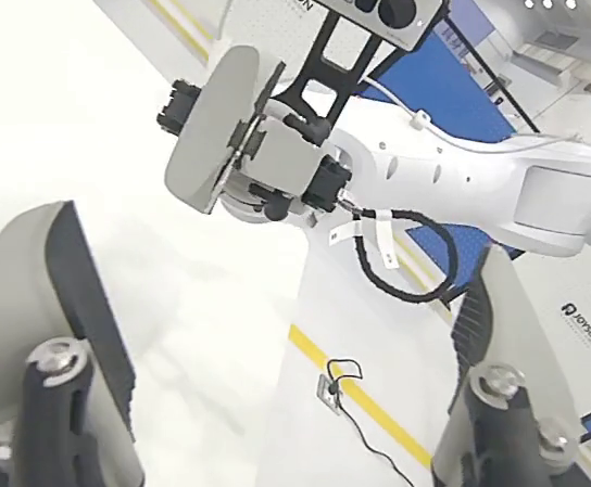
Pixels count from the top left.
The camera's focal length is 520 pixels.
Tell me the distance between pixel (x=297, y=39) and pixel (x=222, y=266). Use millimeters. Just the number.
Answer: 2693
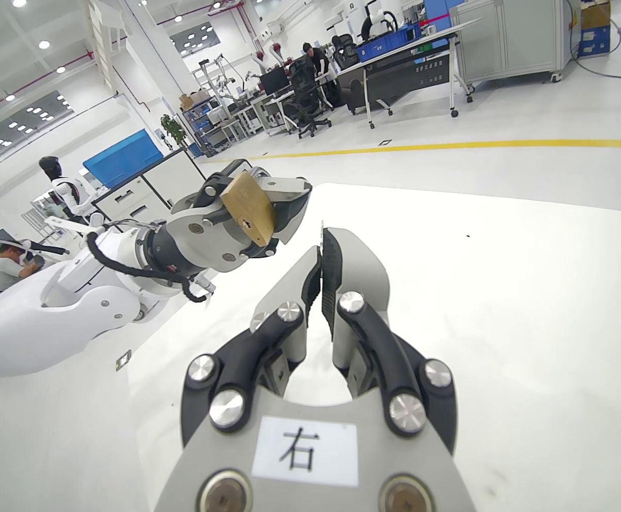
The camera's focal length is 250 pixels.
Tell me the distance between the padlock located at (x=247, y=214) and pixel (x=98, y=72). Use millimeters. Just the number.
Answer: 7826
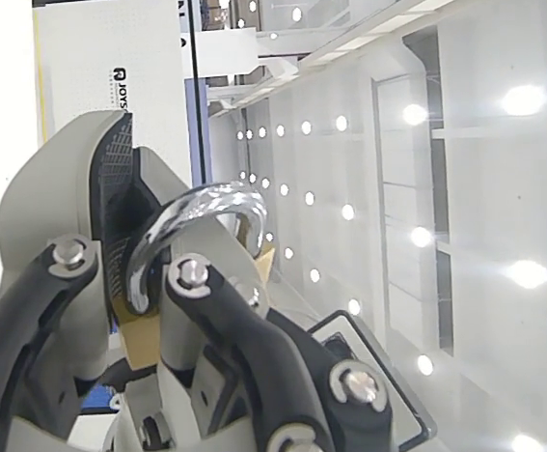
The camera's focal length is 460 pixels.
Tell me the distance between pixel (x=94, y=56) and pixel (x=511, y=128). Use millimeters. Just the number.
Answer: 3888
